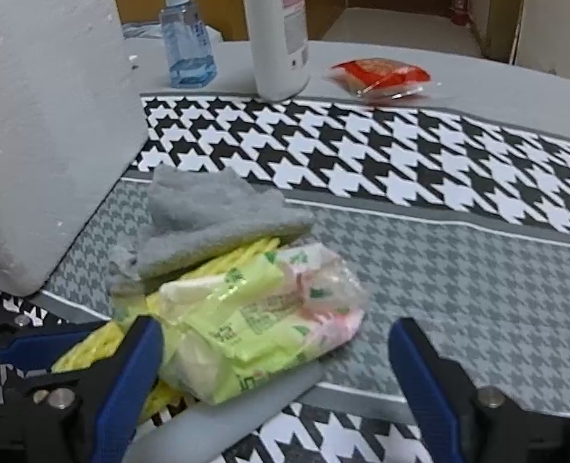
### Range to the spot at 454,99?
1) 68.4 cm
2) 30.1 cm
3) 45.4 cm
2

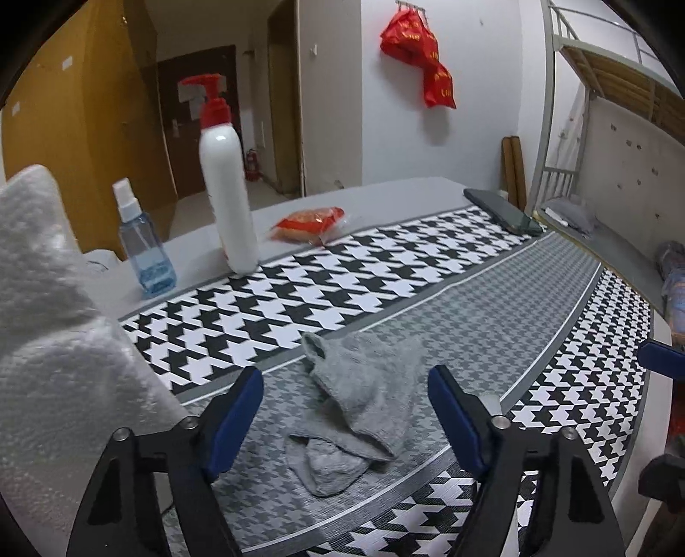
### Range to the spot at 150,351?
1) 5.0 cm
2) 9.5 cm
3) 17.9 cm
3

